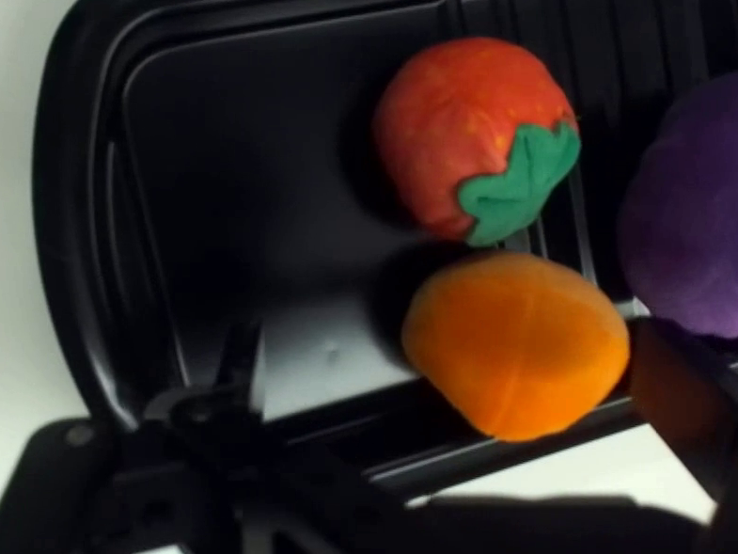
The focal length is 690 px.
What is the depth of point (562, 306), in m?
0.18
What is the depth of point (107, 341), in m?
0.17
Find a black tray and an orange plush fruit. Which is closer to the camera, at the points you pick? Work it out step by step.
Black tray: pixel (220, 218), depth ≈ 20.3 cm
Orange plush fruit: pixel (512, 328), depth ≈ 17.9 cm
Depths: 17.9 < 20.3
Answer: orange plush fruit
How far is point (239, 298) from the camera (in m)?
0.21
